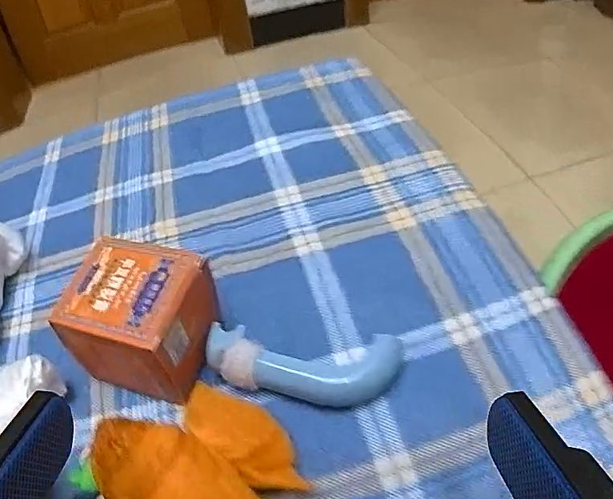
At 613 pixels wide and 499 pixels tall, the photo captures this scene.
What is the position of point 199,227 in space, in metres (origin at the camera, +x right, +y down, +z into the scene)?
(-0.055, -0.012, 0.253)

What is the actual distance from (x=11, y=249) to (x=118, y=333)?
124mm

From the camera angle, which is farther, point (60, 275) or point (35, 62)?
point (35, 62)

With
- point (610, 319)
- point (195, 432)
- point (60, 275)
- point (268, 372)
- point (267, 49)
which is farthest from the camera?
point (267, 49)

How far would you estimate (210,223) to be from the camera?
25.5cm

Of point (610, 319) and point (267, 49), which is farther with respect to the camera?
point (267, 49)

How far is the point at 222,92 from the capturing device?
13.77 inches

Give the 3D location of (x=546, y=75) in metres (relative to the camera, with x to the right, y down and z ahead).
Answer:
(0.779, -0.557, 1.391)

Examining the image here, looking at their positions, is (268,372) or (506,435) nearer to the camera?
(506,435)

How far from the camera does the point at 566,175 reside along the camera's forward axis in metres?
1.07

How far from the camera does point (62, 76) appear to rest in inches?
67.57

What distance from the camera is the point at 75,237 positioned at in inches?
10.19

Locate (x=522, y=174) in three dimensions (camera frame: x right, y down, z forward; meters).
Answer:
(0.513, -0.177, 1.083)

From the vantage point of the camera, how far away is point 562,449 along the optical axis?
0.267 ft

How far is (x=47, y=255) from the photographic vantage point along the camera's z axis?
25.2 centimetres

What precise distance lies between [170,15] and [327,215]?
1.74 m

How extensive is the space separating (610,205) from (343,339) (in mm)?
1059

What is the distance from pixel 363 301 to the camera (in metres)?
0.21

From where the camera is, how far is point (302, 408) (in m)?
0.18

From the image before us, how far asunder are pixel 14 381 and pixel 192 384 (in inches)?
2.87

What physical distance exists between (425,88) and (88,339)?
1380 millimetres

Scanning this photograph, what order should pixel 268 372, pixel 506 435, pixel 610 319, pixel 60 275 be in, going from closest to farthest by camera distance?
pixel 506 435 < pixel 268 372 < pixel 60 275 < pixel 610 319

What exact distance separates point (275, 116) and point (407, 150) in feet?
0.31
